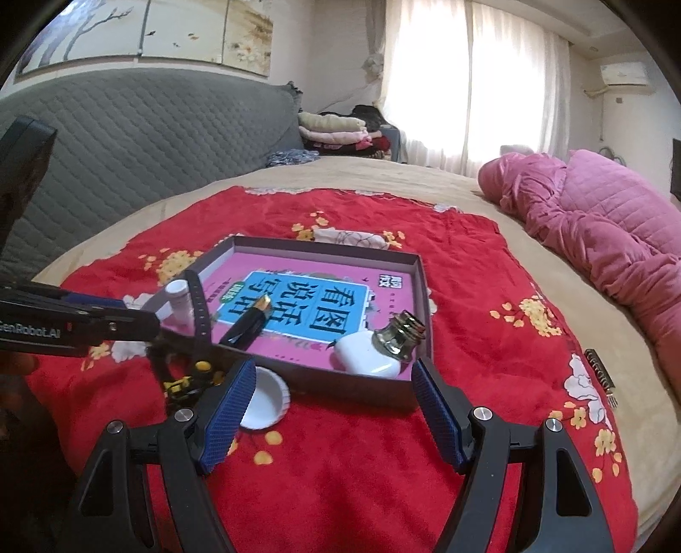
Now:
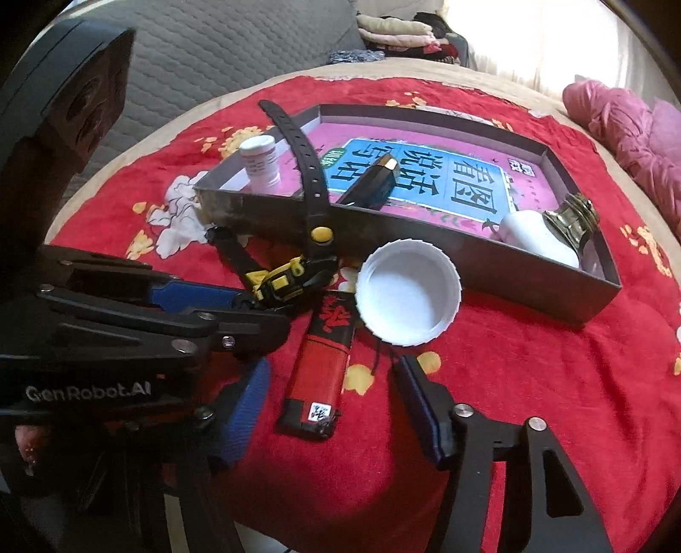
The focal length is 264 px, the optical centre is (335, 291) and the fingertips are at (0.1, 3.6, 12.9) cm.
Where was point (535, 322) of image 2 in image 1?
[359, 413]
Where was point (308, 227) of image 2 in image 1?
[194, 361]
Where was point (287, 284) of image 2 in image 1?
[179, 390]
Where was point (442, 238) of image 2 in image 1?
[280, 366]
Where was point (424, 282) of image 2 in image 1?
[270, 392]
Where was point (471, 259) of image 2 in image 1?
[300, 377]
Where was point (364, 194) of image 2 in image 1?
[240, 332]
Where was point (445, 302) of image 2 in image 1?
[280, 407]
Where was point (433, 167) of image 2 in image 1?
[305, 298]
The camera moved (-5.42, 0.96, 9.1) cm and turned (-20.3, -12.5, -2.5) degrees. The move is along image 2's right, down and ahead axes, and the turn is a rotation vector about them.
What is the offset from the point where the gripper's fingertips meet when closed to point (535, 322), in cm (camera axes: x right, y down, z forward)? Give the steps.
Same point in image 1: (359, 413)
Lens distortion: too large to triangulate
Estimated depth ≈ 12.0 cm
Right of the camera ≈ 11.6 cm
Down from the camera ≈ 1.8 cm
Offset = (right, down, depth) - fingertips = (11.6, 1.8, 12.0) - (0.1, 3.6, 12.9) = (11.5, -1.8, -0.9) cm
Would the fingertips close on that exact spot? no
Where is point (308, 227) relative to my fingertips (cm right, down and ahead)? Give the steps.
Same point in image 1: (194, 361)
Lens distortion: too large to triangulate
Estimated depth ≈ 11.9 cm
Right of the camera = (x - centre x) × depth / focal length = (308 - 335) × 11.9 / 264 = -1.2 cm
Down from the camera = (y - centre y) × depth / focal length = (227 - 291) × 11.9 / 264 = -2.9 cm
Offset = (right, down, depth) - fingertips = (-1.2, -2.9, 11.9) - (0.1, 3.6, 12.9) = (-1.3, -6.5, -1.0) cm
Would the fingertips close on that exact spot? no
